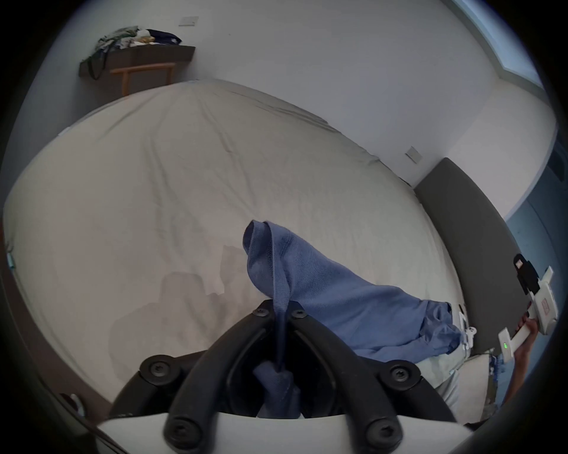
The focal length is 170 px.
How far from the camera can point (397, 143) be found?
1.069m

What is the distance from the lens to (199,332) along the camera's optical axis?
0.147 meters

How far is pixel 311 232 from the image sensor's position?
31.0cm

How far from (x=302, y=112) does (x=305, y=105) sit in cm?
15.7

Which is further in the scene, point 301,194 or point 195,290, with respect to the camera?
point 301,194

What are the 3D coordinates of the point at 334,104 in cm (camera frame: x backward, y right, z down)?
(-96.6, 35.8, -89.4)

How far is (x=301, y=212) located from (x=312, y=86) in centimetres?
112.3

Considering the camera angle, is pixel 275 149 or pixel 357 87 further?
pixel 357 87

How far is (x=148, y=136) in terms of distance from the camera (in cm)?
26.5

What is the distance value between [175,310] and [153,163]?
10.27 inches

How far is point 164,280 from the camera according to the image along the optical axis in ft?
0.520

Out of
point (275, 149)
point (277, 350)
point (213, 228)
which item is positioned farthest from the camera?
point (275, 149)

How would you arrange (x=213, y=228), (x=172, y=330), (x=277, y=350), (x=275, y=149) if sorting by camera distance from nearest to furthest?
(x=277, y=350) → (x=172, y=330) → (x=213, y=228) → (x=275, y=149)

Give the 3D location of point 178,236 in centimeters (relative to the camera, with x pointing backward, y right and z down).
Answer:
(-19.6, -14.1, 1.1)

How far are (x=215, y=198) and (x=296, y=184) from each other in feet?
0.637

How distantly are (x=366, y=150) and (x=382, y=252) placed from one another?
113.9cm

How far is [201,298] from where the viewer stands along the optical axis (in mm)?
170

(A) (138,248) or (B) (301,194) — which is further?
(B) (301,194)

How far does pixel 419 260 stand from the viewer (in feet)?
1.561

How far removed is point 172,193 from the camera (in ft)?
0.740

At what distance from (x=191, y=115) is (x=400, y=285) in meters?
0.756

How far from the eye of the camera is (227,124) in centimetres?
43.1

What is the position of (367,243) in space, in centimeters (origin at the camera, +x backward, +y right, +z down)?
(-37.5, 20.2, 3.7)
